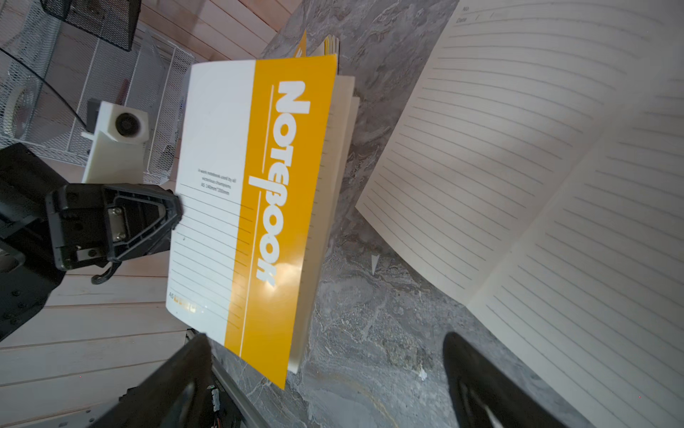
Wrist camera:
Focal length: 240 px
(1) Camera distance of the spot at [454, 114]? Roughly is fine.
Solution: around 211 mm
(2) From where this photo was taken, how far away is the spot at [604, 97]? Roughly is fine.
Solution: around 144 mm
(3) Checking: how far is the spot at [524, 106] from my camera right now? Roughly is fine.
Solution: around 173 mm
